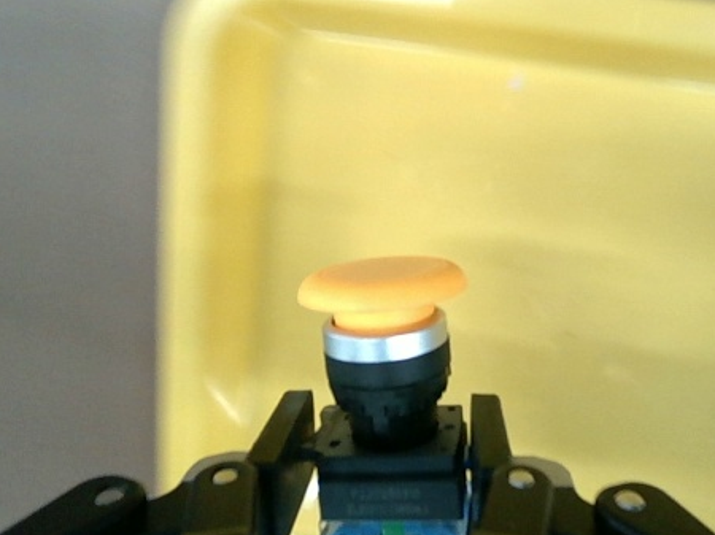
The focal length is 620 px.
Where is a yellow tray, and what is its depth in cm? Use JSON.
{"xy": [679, 189], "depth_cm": 21.2}
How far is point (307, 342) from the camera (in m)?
0.25
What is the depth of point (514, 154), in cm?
21.8
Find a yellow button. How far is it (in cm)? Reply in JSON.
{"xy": [378, 296], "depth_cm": 14.1}
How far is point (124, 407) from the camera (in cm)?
27.0
